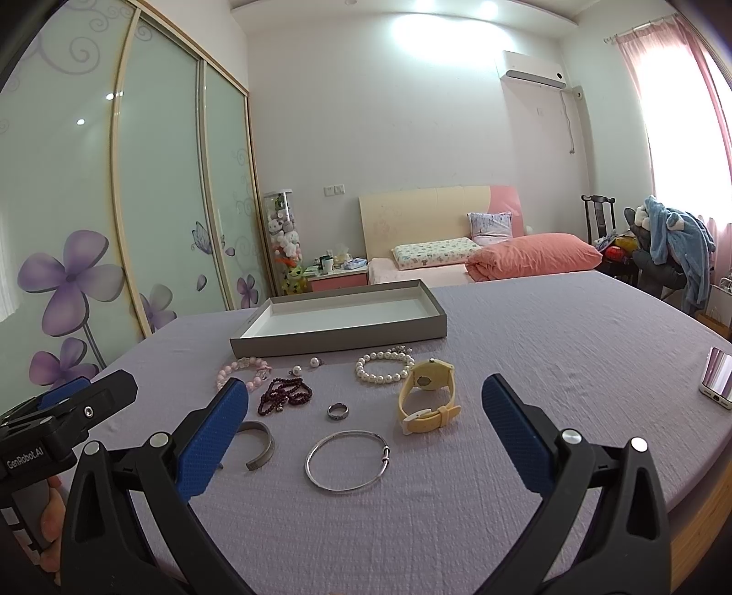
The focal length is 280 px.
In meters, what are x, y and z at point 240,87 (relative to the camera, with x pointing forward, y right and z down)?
(1.804, -1.105, -1.855)

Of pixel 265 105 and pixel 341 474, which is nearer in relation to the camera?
pixel 341 474

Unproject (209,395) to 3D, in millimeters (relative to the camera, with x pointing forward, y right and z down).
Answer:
(315, -204, 129)

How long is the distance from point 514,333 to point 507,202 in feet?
7.802

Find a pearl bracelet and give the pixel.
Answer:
[383, 364]

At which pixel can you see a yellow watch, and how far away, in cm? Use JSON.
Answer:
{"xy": [428, 396], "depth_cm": 27.8}

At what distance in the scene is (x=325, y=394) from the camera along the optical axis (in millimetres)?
304

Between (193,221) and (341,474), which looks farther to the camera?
(193,221)

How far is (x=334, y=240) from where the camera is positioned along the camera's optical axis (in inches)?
95.85

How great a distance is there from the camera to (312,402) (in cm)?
29.2

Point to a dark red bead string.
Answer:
(285, 396)

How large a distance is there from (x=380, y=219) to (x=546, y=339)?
6.936 feet

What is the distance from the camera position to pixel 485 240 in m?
2.143

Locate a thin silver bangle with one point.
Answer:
(348, 461)

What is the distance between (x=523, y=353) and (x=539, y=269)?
1110 mm

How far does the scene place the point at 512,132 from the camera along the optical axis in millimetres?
2133

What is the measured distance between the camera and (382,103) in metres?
2.088

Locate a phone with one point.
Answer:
(718, 378)

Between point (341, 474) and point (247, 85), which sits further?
point (247, 85)

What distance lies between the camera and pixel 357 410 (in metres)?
0.273

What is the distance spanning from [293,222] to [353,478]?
226.6cm

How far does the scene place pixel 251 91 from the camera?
200.3cm

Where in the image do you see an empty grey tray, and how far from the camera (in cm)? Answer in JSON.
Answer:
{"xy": [339, 339], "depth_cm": 39.2}
